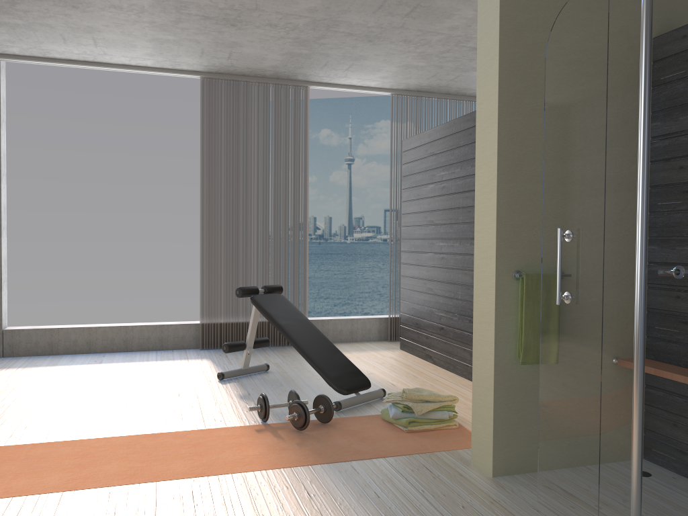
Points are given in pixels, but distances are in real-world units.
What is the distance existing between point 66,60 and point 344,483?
15.6ft

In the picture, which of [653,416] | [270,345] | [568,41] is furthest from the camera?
[270,345]

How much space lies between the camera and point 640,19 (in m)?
1.98

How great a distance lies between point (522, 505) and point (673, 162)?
4.91ft

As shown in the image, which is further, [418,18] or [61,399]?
[418,18]

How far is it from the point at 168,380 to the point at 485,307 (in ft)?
9.33

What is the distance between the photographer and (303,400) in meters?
3.76

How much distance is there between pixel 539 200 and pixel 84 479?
97.9 inches

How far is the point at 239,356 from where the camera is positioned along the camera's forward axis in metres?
5.69

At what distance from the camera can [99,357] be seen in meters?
5.57

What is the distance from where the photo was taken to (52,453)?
3.07 metres

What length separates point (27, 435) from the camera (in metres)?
3.36

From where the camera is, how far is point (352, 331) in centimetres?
655

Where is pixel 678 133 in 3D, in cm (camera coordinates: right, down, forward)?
(113, -42, 201)

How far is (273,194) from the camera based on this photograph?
617cm

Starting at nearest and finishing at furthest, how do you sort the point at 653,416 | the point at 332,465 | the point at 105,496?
the point at 653,416, the point at 105,496, the point at 332,465

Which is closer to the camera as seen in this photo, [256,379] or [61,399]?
[61,399]

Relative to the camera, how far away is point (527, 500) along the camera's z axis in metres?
2.56

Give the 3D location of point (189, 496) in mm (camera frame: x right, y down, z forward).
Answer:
(-667, 1029, 2568)

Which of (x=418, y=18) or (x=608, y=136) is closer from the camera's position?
(x=608, y=136)

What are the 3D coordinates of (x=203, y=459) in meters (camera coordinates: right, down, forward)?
(-0.71, 1.01, 3.00)

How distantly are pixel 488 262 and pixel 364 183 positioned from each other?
33.3 m

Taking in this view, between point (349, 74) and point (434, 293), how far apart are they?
234cm
